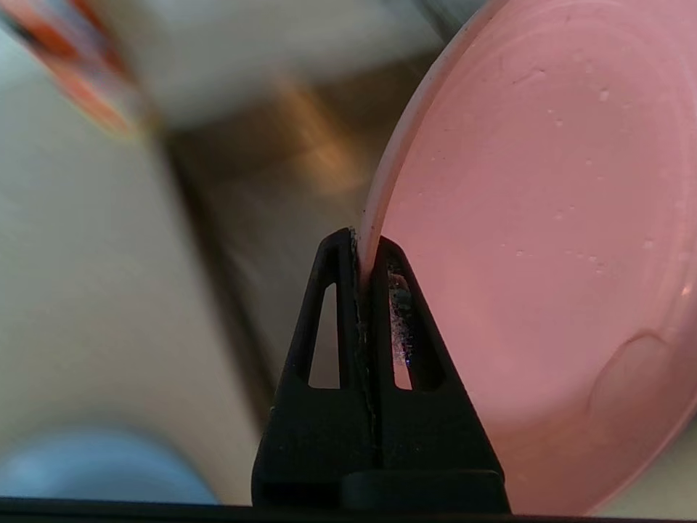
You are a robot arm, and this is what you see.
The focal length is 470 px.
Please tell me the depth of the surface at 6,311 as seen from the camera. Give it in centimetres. 33.8 centimetres.
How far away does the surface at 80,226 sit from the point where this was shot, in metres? 0.364 metres.
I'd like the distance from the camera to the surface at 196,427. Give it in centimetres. 32.8 centimetres.
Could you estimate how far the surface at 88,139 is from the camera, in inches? 15.3 inches.
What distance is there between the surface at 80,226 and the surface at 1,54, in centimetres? 19.4 centimetres.
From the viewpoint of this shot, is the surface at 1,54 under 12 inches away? No.
